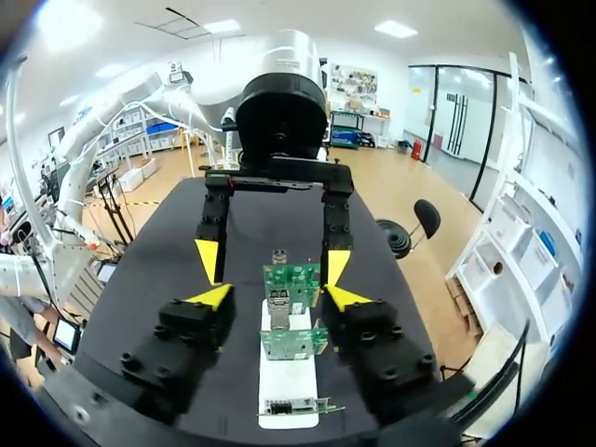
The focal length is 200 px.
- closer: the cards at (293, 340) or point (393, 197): The cards at (293, 340).
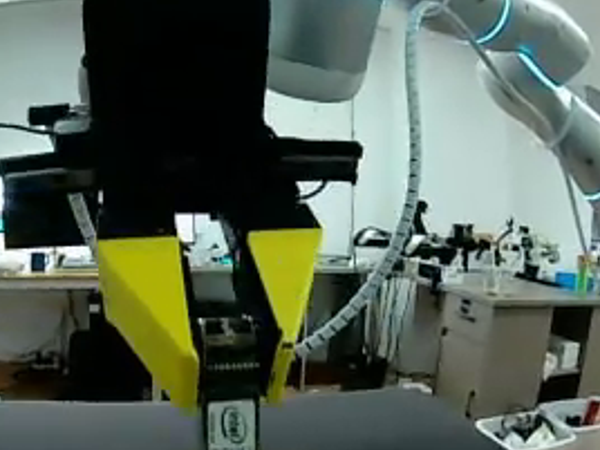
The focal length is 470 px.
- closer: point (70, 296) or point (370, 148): Point (70, 296).
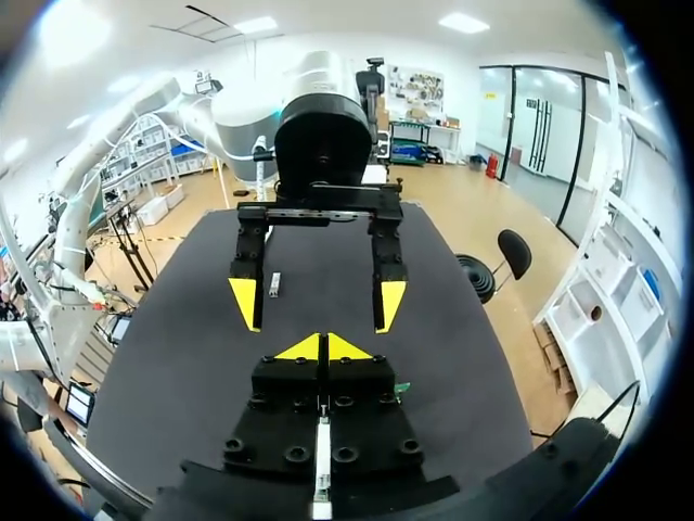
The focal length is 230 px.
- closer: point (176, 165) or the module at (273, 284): The module at (273, 284).
